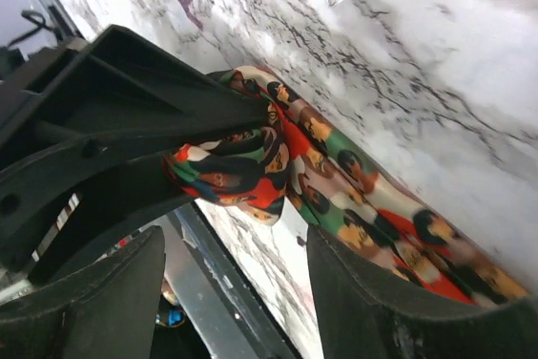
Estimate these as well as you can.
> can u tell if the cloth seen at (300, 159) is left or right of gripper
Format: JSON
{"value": "right"}
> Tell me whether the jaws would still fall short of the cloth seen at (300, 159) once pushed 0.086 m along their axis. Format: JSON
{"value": false}
